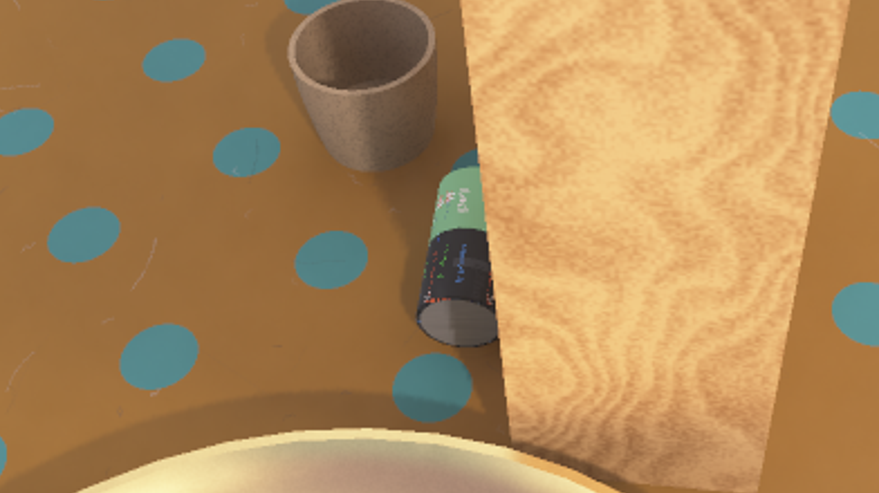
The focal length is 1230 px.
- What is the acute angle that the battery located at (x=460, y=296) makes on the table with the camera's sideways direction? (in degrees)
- 82 deg
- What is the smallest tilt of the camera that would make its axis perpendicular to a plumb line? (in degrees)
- 51 deg
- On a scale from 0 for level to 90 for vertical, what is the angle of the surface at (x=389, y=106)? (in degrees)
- 87 deg
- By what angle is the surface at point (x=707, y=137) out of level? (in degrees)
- 90 deg
